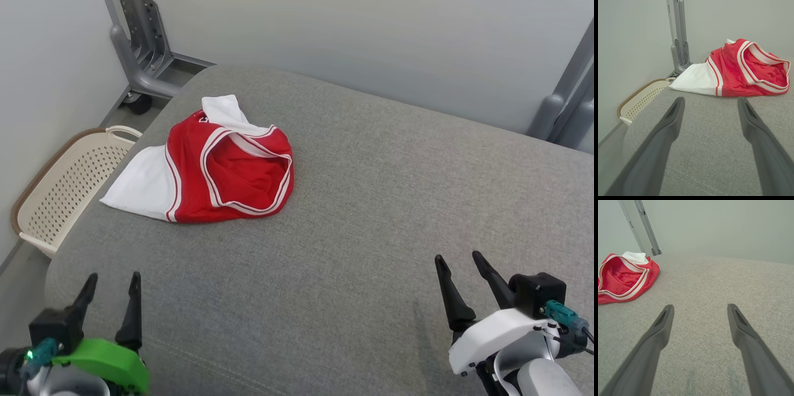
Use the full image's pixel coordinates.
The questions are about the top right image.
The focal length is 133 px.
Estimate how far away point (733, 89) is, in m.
0.26
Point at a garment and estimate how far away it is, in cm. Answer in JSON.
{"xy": [745, 70], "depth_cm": 27.6}
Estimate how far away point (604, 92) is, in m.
0.48
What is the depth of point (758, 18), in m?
0.70
